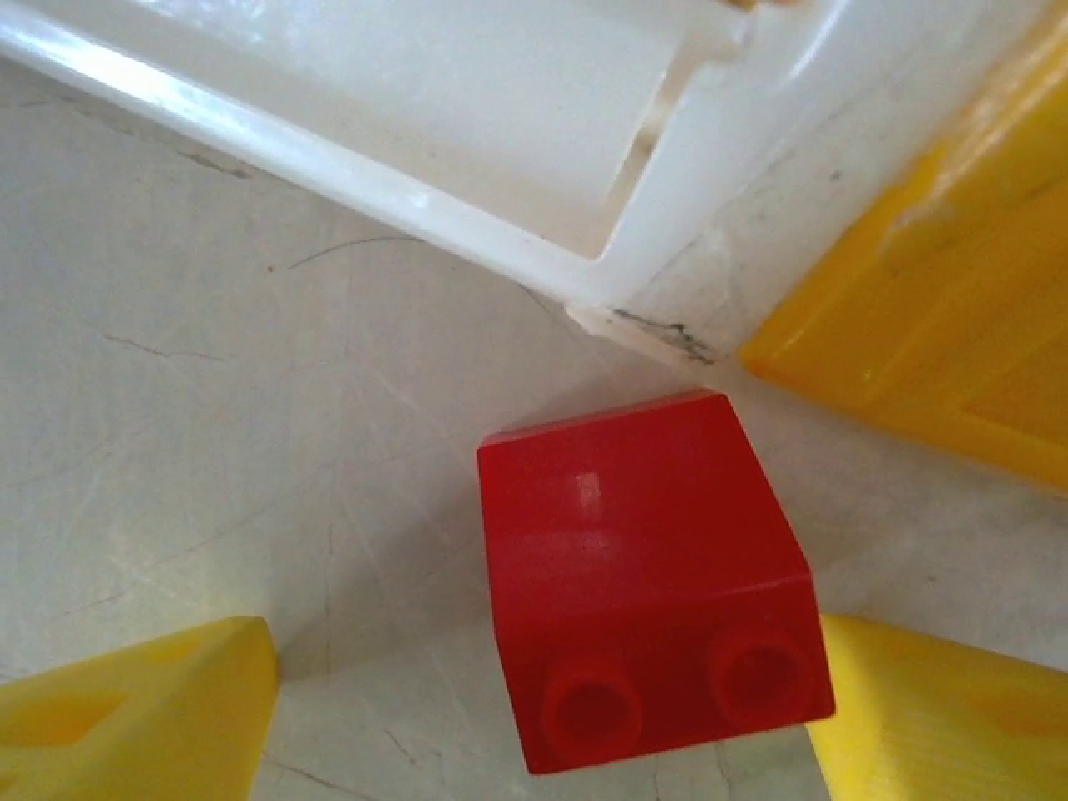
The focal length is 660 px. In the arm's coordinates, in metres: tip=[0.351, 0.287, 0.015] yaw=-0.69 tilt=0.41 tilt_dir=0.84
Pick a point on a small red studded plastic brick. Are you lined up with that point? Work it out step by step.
Small red studded plastic brick: pixel (658, 621)
Where the gripper would land: (536, 650)
Offset right in the picture ~ 0.011 m
Offset up in the picture ~ 0.016 m
Picture right, in the arm's axes = (cos(yaw), sin(yaw)) = (cos(-0.69), sin(-0.69)) = (0.771, -0.637)
Picture up, in the arm's axes = (-sin(yaw), cos(yaw)) = (0.637, 0.771)
Move = offset right * picture right + offset up * picture up = 0.011 * (0.771, -0.637) + 0.016 * (0.637, 0.771) = (0.019, 0.005) m
New position = tip + move = (0.351, 0.287) + (0.019, 0.005) = (0.370, 0.292) m
Distance to move = sqrt(0.019**2 + 0.005**2) = 0.01965 m
Lined up (within 0.02 m)? 0.01965 < 0.02, so yes
